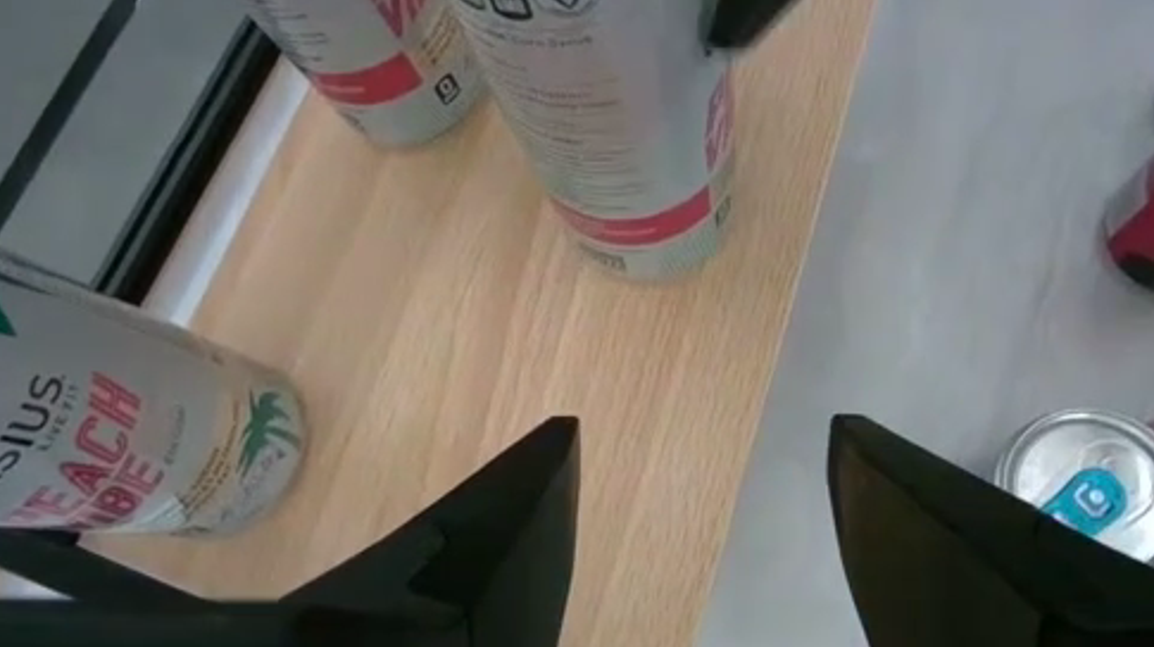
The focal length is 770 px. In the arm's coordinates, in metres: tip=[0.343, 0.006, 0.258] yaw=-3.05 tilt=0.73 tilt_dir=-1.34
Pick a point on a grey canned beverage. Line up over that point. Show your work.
Grey canned beverage: at (58, 415)
Going straight down, the gripper lands at: (715, 528)
Offset right in the picture ~ -0.120 m
Offset up in the picture ~ 0.011 m
Picture right, in the arm's axes = (cos(yaw), sin(yaw)) = (cos(-3.05), sin(-3.05)) = (-0.996, -0.091)
Picture up, in the arm's axes = (-sin(yaw), cos(yaw)) = (0.091, -0.996)
Move = offset right * picture right + offset up * picture up = -0.120 * (-0.996, -0.091) + 0.011 * (0.091, -0.996) = (0.121, 0.000) m
Goal = tip + move = (0.343, 0.006) + (0.121, 0.000) = (0.464, 0.006) m
Length of the move = sqrt(0.121**2 + 0.000**2) = 0.121 m
Lined up before the move (within 0.02 m)? 0.121 >= 0.02, so no
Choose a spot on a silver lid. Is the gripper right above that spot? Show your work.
Silver lid: at (1088, 467)
Going straight down, the gripper lands at: (715, 528)
Offset right in the picture ~ 0.108 m
Offset up in the picture ~ 0.016 m
Picture right, in the arm's axes = (cos(yaw), sin(yaw)) = (cos(-3.05), sin(-3.05)) = (-0.996, -0.091)
Picture up, in the arm's axes = (-sin(yaw), cos(yaw)) = (0.091, -0.996)
Move = offset right * picture right + offset up * picture up = 0.108 * (-0.996, -0.091) + 0.016 * (0.091, -0.996) = (-0.106, -0.026) m
Goal = tip + move = (0.343, 0.006) + (-0.106, -0.026) = (0.237, -0.020) m
Length of the move = sqrt((-0.106)**2 + (-0.026)**2) = 0.109 m
Lined up (within 0.02 m)? 0.109 >= 0.02, so no
